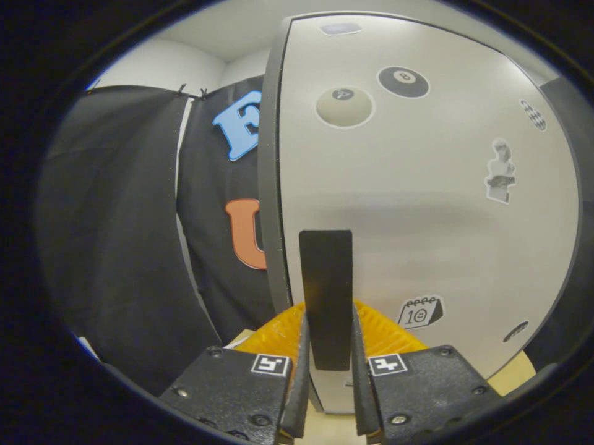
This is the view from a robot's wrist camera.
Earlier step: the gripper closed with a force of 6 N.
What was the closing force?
6 N
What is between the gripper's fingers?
A dark, upright rectangular bar is between the gripper's fingers.
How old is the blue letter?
Can't tell from the photo.
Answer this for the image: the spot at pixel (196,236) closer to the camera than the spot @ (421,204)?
No
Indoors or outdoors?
Indoors
